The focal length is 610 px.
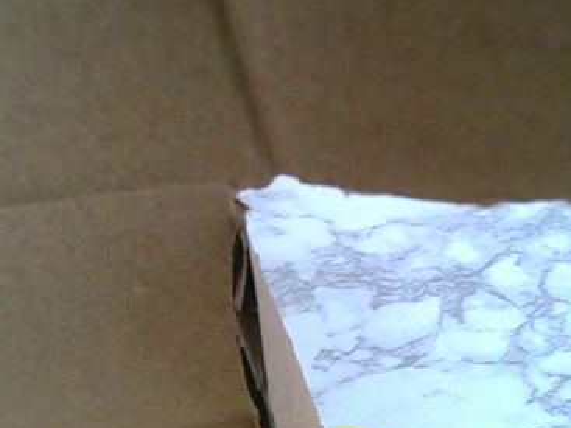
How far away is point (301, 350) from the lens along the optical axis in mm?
296

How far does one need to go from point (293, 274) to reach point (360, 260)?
3.6cm

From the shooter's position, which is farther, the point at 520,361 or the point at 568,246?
the point at 568,246

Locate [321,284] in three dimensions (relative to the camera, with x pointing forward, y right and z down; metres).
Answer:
(0.317, 0.019, 0.036)

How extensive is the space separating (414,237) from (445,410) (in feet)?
0.310

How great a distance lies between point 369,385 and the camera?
0.277 meters

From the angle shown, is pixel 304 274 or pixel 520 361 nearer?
pixel 520 361

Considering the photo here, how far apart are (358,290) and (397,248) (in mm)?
32

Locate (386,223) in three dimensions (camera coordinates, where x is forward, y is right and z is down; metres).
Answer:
(0.332, 0.055, 0.005)

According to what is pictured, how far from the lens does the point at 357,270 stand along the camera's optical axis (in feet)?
1.041

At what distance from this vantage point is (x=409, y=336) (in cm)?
28.7

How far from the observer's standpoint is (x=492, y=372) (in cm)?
26.8

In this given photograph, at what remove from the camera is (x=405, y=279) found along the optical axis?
0.307m

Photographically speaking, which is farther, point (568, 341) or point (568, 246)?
point (568, 246)

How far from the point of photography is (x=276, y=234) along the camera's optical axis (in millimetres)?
344

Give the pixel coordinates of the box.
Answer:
(16, 363)

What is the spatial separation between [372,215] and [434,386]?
103 mm

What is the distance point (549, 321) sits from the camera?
0.906 feet
